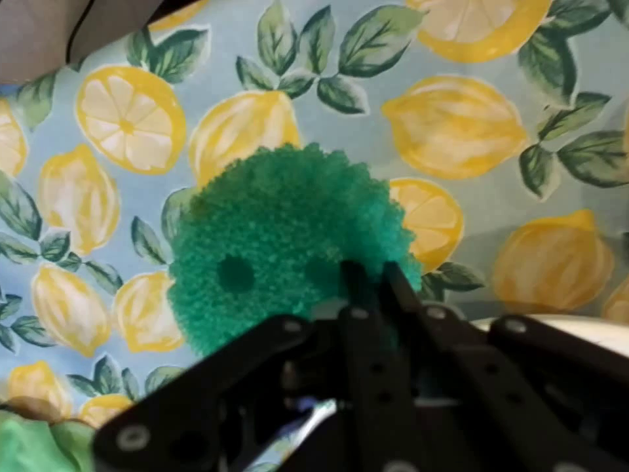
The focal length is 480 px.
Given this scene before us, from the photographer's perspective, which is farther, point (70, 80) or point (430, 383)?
point (70, 80)

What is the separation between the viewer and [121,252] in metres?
0.373

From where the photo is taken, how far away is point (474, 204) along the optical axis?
32.4 centimetres

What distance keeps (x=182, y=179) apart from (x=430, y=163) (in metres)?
0.172

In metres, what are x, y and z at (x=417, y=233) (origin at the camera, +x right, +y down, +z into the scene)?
(0.070, -0.002, 0.337)

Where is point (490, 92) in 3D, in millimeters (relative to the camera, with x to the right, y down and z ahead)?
(105, -86, 295)

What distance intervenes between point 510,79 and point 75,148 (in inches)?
11.64

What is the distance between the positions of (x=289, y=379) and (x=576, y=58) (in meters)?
0.262

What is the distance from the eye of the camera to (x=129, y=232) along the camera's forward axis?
36.5cm

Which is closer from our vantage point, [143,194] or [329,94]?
[329,94]

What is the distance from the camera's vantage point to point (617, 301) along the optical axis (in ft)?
1.111

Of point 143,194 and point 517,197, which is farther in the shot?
point 143,194

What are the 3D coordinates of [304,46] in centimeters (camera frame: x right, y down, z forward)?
(-0.6, -11.7, 29.8)

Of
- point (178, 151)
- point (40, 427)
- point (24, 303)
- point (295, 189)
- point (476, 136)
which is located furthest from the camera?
point (40, 427)

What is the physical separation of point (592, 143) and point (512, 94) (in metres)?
0.057

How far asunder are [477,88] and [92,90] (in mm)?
253

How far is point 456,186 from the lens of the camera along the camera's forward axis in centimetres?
32.0

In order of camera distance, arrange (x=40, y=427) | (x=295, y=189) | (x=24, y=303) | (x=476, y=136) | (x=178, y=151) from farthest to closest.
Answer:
(x=40, y=427) > (x=24, y=303) > (x=178, y=151) > (x=476, y=136) > (x=295, y=189)

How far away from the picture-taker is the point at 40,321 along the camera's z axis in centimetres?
41.1

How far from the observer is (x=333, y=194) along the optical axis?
0.174 metres

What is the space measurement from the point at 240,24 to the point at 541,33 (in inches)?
6.90

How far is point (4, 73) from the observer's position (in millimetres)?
1144

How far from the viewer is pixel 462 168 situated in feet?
1.034
